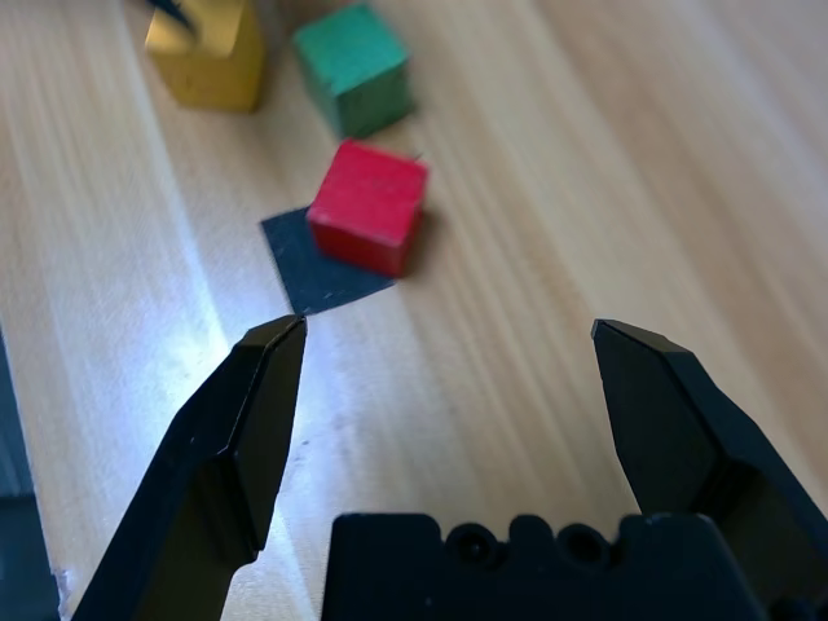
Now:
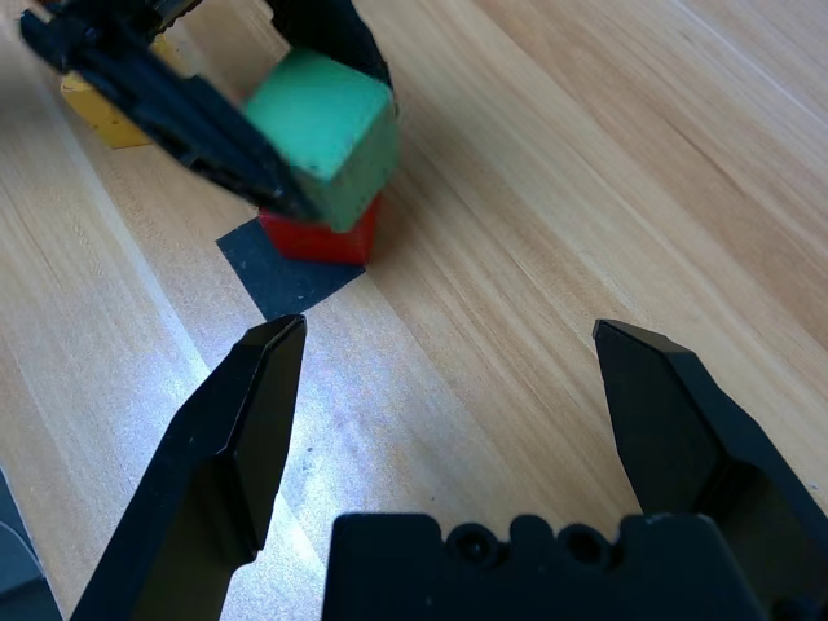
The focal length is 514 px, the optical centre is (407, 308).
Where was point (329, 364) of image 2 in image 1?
[340, 366]
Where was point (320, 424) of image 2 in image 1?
[319, 422]
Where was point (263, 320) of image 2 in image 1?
[286, 310]
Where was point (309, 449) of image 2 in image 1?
[305, 443]
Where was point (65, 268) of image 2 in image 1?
[110, 214]
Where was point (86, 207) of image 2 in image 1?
[141, 158]
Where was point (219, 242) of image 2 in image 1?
[262, 224]
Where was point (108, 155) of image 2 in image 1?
[172, 112]
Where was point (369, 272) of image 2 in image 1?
[397, 285]
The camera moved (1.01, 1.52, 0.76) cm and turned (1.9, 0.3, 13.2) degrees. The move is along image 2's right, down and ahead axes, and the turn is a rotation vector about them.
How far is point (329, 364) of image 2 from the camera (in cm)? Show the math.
Match in image 1: (340, 366)
Lens distortion: small
Without the rotation = (340, 366) rotated by (-1.9, -0.3, -13.2) degrees = (354, 397)
Shift in y = 397 − 364 = 33 px
Pixels from centre = 397 − 308 = 89 px
Depth = (focal length × move down − pixels from centre × move ahead) / shift = (514 × 1.52 − 89 × 0.76) / 33 = (781.28 − 67.64) / 33 = 713.64 / 33 = 21.6 cm
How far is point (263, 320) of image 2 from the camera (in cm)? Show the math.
Match in image 1: (286, 310)
Lens distortion: small
Without the rotation = (286, 310) rotated by (-1.9, -0.3, -13.2) degrees = (289, 355)
Shift in y = 355 − 320 = 35 px
Pixels from centre = 355 − 308 = 47 px
Depth = (focal length × move down − pixels from centre × move ahead) / shift = (514 × 1.52 − 47 × 0.76) / 35 = (781.28 − 35.72) / 35 = 745.56 / 35 = 21.3 cm
